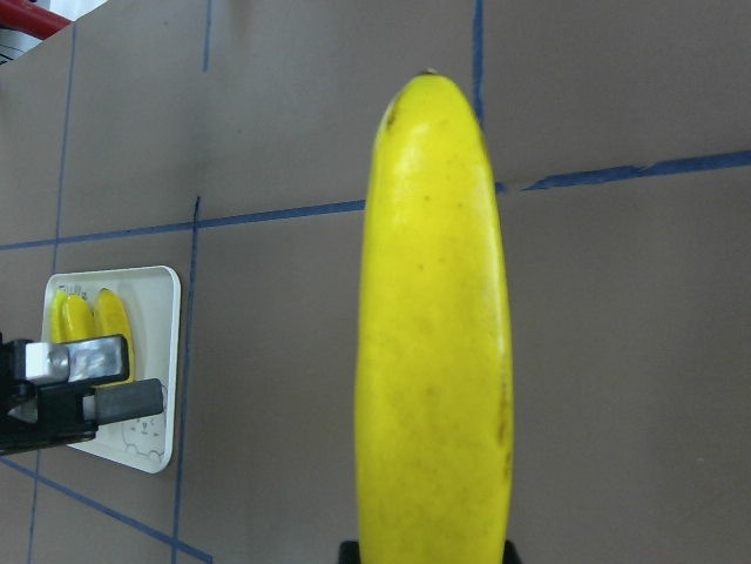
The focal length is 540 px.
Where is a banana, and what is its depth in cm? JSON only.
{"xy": [434, 394], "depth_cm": 10.9}
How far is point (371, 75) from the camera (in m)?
0.55
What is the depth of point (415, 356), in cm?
11.1
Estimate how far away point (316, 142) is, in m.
0.59
